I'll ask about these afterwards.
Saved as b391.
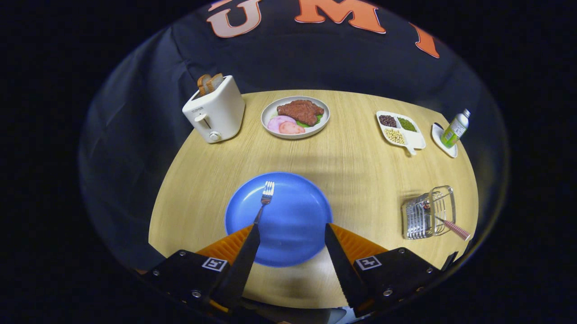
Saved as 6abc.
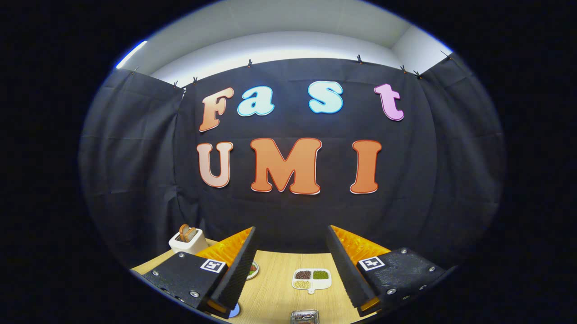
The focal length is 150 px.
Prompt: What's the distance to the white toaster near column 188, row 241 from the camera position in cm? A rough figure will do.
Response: 43 centimetres

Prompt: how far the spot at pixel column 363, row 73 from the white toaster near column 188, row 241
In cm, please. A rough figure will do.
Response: 129 centimetres

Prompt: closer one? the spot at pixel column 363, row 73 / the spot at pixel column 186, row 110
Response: the spot at pixel column 363, row 73

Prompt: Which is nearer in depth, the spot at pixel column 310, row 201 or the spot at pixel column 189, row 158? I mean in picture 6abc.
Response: the spot at pixel column 310, row 201

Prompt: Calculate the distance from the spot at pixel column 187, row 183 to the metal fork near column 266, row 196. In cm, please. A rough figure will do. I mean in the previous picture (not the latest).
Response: 25 centimetres

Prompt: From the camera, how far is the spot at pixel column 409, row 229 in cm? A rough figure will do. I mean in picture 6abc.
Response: 64 centimetres

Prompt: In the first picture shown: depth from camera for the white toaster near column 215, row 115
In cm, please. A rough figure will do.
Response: 32 centimetres

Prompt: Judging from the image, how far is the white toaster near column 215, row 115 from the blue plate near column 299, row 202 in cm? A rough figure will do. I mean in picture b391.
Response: 31 centimetres

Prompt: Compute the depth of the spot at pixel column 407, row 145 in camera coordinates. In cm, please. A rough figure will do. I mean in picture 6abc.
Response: 59 centimetres

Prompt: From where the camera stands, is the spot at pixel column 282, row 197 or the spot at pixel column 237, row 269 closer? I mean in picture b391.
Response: the spot at pixel column 237, row 269

